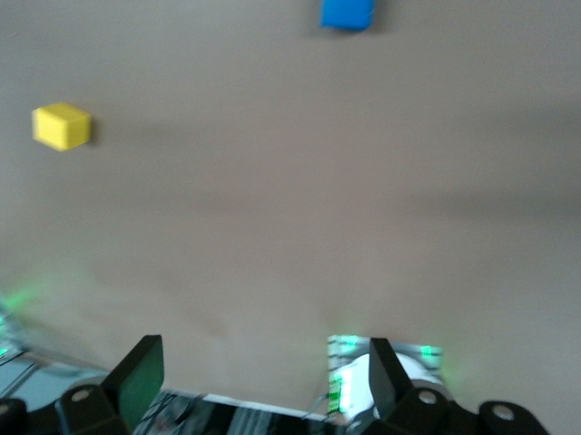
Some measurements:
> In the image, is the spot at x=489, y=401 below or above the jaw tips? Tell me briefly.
The spot at x=489, y=401 appears below the jaw tips in the image.
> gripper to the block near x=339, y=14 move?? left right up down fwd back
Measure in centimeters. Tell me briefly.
Should be 6.1 centimetres to the right, 24.5 centimetres up and 22.0 centimetres forward.
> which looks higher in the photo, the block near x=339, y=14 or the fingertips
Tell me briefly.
In the photo, the block near x=339, y=14 appears higher than the fingertips.
